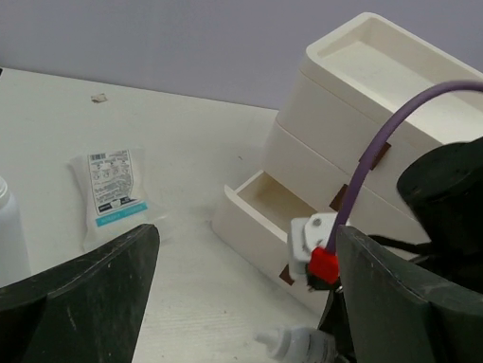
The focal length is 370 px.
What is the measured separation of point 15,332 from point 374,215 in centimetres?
45.4

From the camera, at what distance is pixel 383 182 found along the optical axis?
441 mm

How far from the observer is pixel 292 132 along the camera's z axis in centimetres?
48.7

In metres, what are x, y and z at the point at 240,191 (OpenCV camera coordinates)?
(-0.001, 0.014, 0.501)

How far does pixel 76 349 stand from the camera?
87mm

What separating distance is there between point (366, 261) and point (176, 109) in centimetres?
64.1

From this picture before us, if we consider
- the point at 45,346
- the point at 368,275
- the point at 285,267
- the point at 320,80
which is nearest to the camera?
the point at 45,346

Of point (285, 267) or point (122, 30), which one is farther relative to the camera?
point (122, 30)

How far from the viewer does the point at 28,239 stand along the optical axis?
0.441 metres

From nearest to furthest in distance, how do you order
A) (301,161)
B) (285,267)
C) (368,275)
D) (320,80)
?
(368,275)
(320,80)
(285,267)
(301,161)

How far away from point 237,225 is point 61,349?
16.07 inches

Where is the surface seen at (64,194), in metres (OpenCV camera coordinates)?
(-0.234, 0.018, 0.499)

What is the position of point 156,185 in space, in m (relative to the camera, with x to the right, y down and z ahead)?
(-0.125, 0.006, 0.557)

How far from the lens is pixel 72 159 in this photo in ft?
1.722

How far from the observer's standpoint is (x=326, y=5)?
66.9 centimetres

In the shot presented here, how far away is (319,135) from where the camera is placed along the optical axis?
464mm

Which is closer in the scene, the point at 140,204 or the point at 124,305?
the point at 124,305

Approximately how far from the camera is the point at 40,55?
2.132 feet

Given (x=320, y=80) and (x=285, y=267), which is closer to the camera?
(x=320, y=80)

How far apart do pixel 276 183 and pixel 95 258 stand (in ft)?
1.611

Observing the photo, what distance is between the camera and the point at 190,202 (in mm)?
553

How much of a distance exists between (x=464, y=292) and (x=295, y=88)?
0.404 meters

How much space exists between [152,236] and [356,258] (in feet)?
0.252
